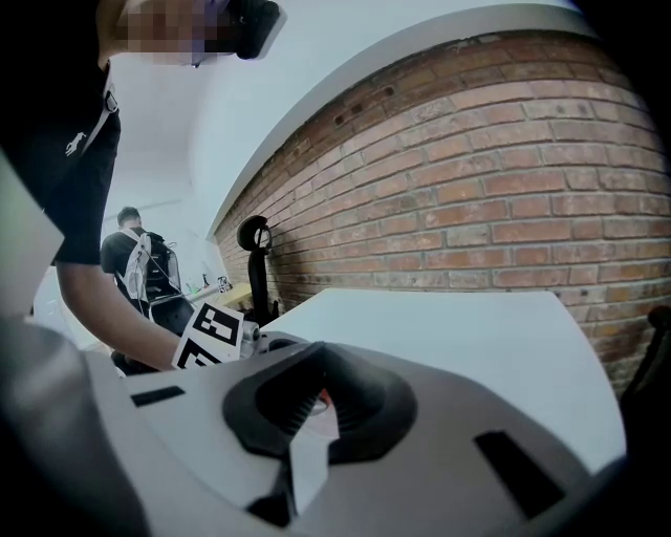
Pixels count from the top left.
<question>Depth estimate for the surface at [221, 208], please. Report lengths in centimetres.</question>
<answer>Around 100.1 cm</answer>
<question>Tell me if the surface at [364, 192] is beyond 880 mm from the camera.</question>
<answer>No</answer>
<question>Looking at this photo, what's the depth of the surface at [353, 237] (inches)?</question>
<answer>Around 21.6 in</answer>
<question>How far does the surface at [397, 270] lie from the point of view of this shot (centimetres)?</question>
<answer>Around 48.1 cm</answer>
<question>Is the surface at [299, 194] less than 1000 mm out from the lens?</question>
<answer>Yes</answer>
